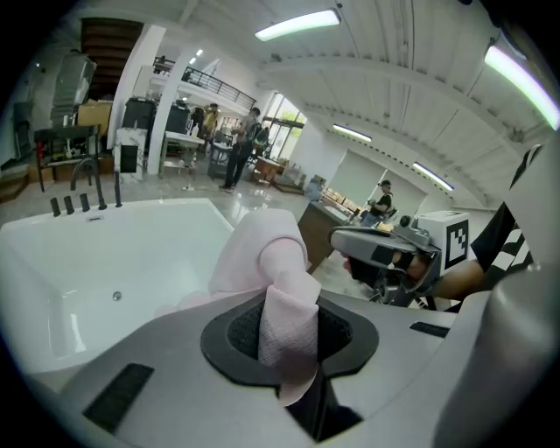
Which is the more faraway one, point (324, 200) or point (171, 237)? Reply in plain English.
In terms of distance to the camera, between point (324, 200) and point (171, 237) the larger belongs to point (324, 200).
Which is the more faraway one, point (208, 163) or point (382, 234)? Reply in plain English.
In terms of distance to the camera, between point (208, 163) and point (382, 234) the larger belongs to point (208, 163).
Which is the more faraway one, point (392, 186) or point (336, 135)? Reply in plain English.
In terms of distance to the camera, between point (392, 186) and point (336, 135) the larger belongs to point (336, 135).
